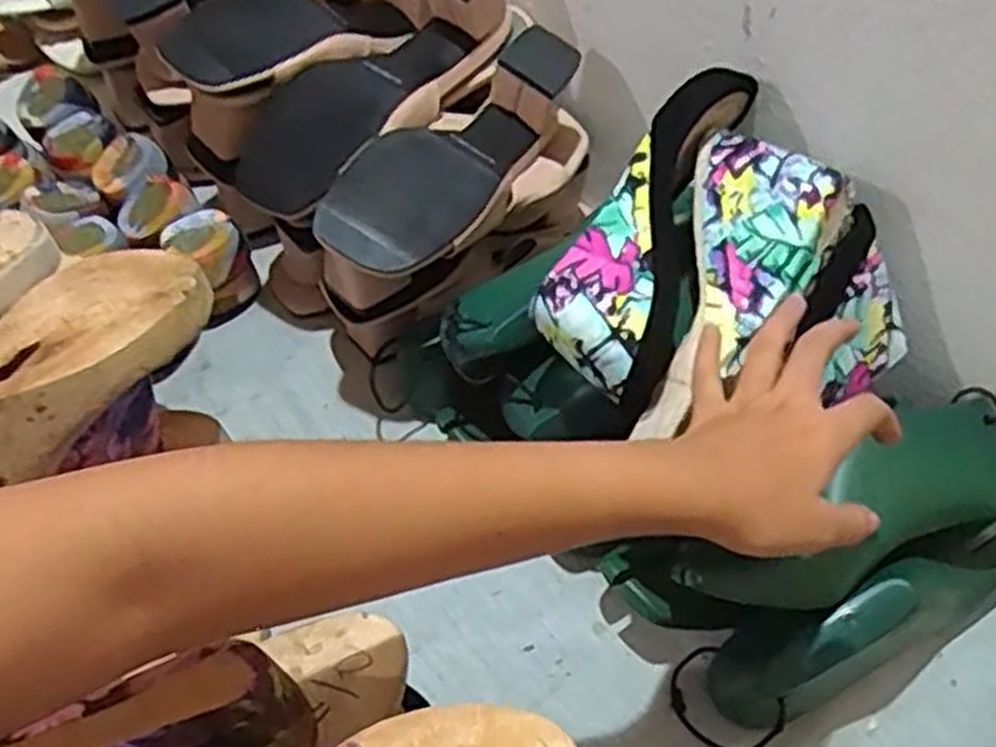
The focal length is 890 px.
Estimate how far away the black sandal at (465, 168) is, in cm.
61.6
